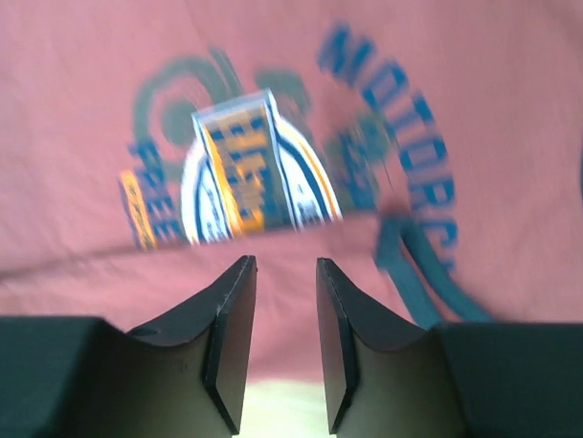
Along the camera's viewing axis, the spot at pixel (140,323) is 34.0 centimeters out.
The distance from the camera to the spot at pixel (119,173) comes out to 30.5 centimeters.
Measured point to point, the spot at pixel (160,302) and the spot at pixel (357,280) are 17.6 centimeters apart.
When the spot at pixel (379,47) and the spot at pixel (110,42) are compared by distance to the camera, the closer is the spot at pixel (379,47).
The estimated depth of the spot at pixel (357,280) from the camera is 25.9 centimeters.
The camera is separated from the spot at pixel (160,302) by 32.5 centimeters.
